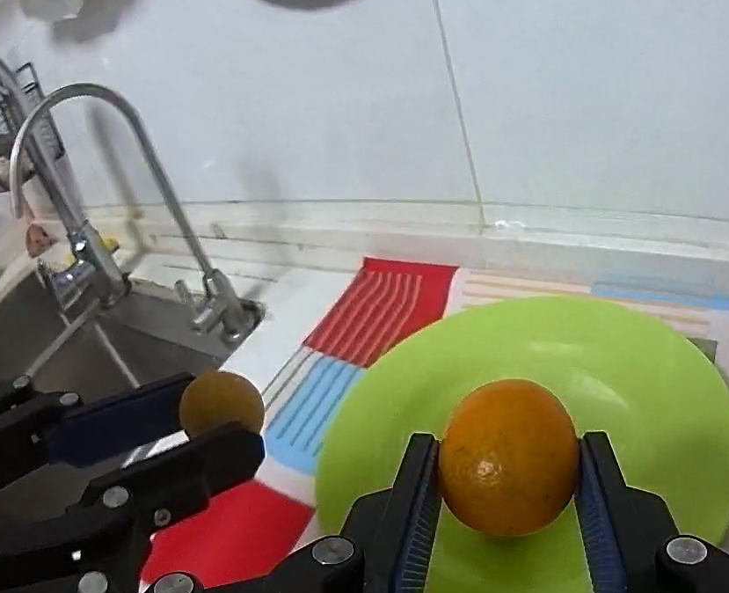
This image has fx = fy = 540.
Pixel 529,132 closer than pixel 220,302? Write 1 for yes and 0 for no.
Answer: 1
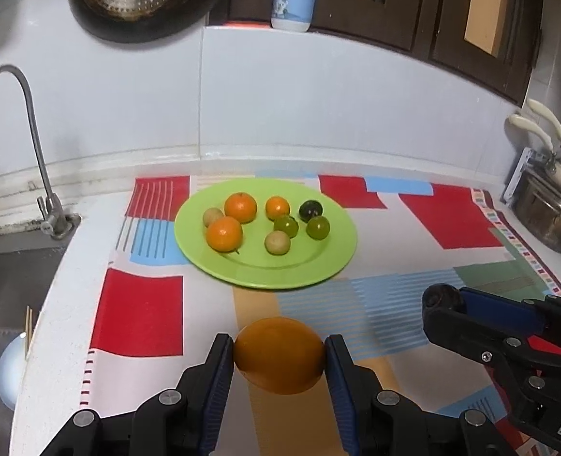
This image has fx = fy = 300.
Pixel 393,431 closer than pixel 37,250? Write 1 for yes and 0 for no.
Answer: 1
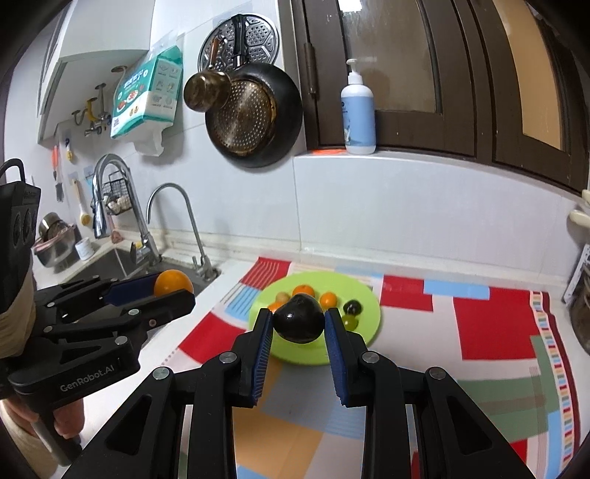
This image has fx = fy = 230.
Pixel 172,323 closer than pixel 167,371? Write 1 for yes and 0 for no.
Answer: 0
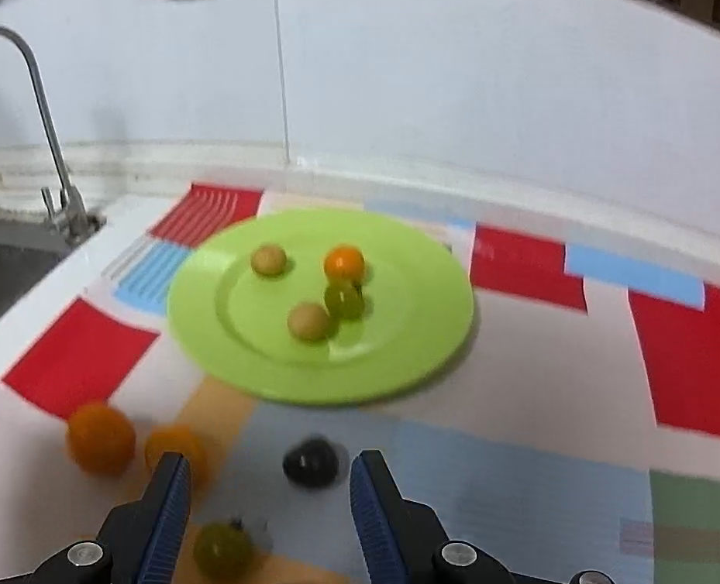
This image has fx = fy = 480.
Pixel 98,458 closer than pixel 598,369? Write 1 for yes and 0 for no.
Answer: 1
